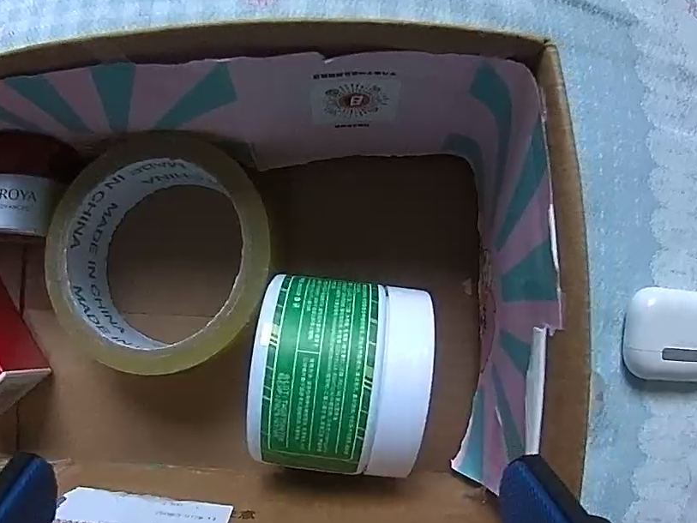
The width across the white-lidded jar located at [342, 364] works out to 5 centimeters.
